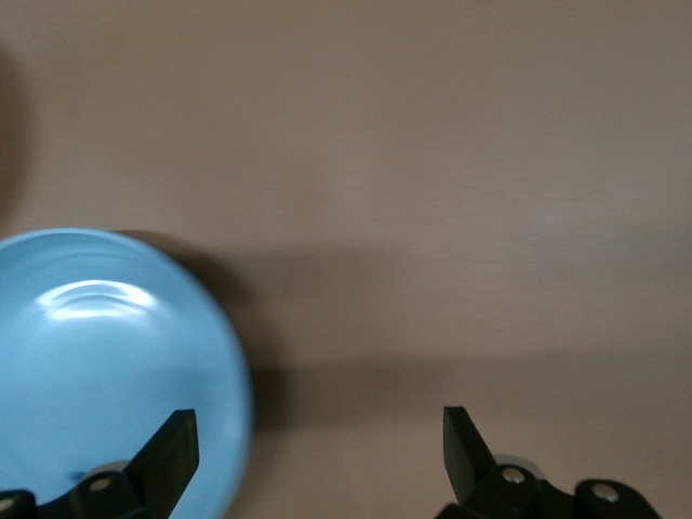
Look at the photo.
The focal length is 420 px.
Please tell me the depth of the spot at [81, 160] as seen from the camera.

about 25.5 cm

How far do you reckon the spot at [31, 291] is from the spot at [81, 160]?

about 8.3 cm

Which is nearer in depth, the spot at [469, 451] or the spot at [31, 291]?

the spot at [469, 451]

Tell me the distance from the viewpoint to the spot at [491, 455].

about 11.6 cm

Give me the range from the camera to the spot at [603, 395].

about 23.0 cm

